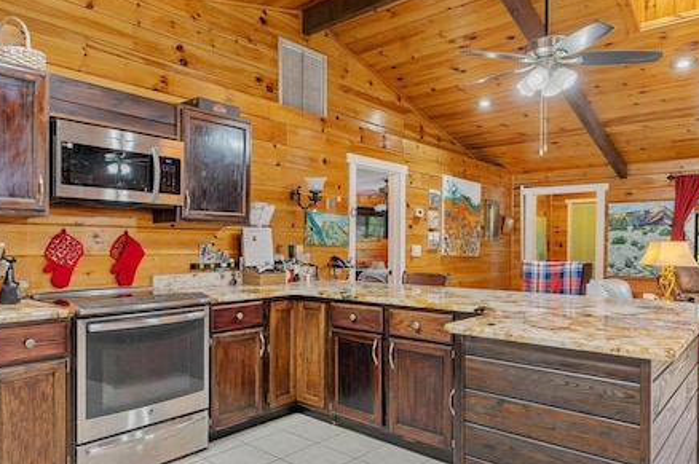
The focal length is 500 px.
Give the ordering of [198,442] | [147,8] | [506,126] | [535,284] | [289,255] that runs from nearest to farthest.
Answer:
[198,442] → [147,8] → [289,255] → [535,284] → [506,126]

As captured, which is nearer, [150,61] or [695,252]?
[150,61]

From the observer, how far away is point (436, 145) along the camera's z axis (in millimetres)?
6878

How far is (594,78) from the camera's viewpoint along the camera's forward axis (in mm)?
5653

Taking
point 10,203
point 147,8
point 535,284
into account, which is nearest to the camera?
point 10,203

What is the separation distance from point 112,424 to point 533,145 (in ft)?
21.4

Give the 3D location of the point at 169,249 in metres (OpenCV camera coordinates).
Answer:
(-1.32, 0.13, 3.58)

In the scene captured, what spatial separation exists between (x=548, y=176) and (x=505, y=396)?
6.89 metres

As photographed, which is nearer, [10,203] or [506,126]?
[10,203]

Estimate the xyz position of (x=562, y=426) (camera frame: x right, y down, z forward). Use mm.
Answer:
(744, 689, 1808)

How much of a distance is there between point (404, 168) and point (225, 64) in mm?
2569

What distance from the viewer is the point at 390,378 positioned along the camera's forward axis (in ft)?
9.98

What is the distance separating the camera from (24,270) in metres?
2.80

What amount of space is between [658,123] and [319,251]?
444cm

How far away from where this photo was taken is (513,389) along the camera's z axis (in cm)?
193

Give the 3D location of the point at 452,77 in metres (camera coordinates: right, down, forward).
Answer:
(1.13, -1.71, 5.82)

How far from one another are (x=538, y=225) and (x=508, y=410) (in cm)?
843

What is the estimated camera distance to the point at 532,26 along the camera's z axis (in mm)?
4672

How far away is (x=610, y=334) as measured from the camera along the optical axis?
1.91 metres

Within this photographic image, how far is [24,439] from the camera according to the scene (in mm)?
2204

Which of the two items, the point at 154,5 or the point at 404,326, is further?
the point at 154,5

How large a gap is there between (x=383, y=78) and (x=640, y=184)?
163 inches

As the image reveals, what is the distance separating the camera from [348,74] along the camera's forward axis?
5470mm
